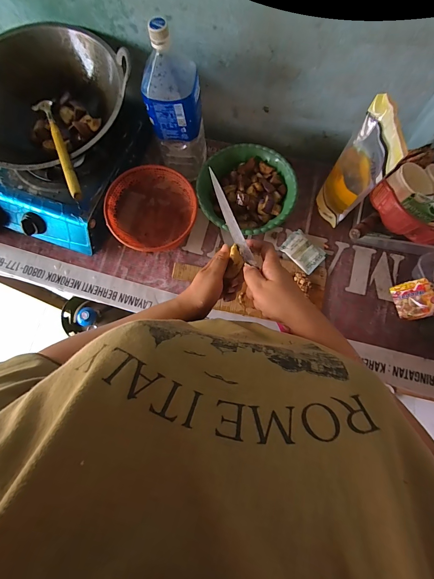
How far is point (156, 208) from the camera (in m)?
0.578
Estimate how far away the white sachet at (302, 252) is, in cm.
64.8
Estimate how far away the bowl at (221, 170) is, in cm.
64.8
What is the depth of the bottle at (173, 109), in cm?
56.7
